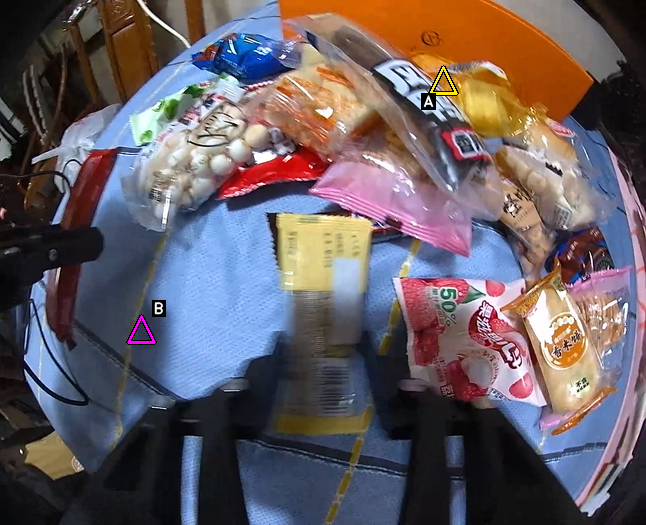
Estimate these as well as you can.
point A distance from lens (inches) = 4
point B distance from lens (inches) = 5
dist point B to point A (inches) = 9
